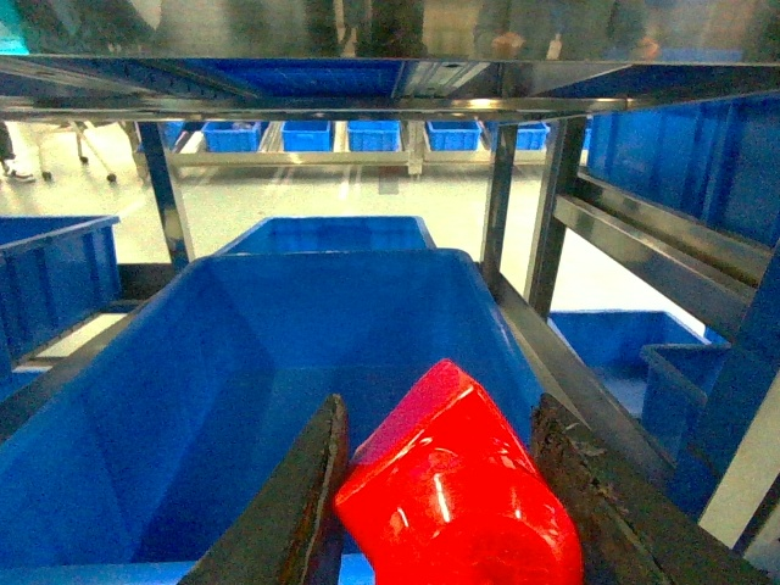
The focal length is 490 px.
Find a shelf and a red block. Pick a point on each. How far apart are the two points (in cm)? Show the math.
Shelf: pixel (536, 244), depth ≈ 100.4 cm
Red block: pixel (457, 489), depth ≈ 7.2 cm
Gap across the image ≈ 31.2 cm
Depth gap = 100.4 − 7.2 = 93.2 cm
Straight-line distance = √(gap across the image² + depth gap²) = √(31.2² + 93.2²) = 98.3 cm
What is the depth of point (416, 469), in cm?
7.4
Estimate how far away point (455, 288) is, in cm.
59.7
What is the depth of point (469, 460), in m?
0.074
